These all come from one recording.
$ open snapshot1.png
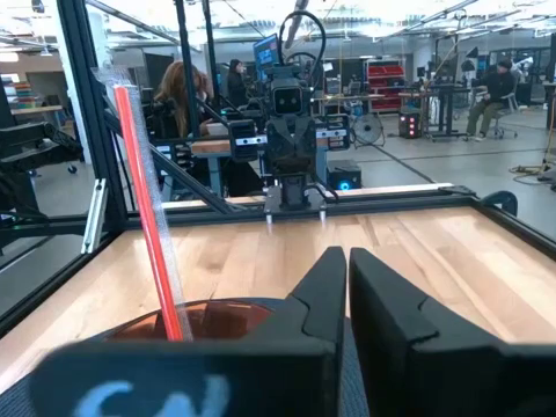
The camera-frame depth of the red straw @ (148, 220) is 6 inches.
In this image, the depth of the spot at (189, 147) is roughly 68 inches.
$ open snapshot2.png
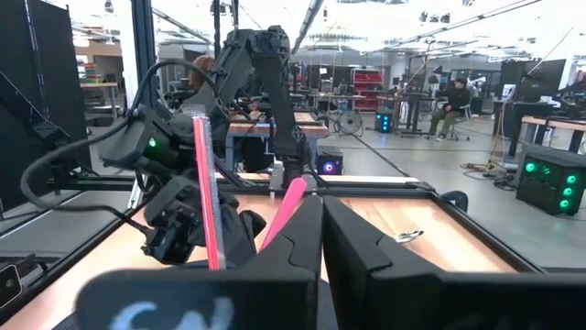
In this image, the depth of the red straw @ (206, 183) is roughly 7 inches.
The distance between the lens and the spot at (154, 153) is 13 inches.
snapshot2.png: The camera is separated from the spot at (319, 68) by 163 inches.
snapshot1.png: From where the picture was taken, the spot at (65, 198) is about 125 inches away.
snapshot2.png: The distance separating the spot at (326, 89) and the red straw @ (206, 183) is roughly 166 inches.
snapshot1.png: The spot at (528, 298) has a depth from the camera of 15 inches.
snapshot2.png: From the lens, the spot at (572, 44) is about 123 inches away.
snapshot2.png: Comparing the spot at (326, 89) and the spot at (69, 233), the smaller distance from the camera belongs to the spot at (69, 233).
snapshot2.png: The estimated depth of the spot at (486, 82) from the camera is 167 inches.
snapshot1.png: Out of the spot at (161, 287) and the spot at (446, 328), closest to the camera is the spot at (446, 328).
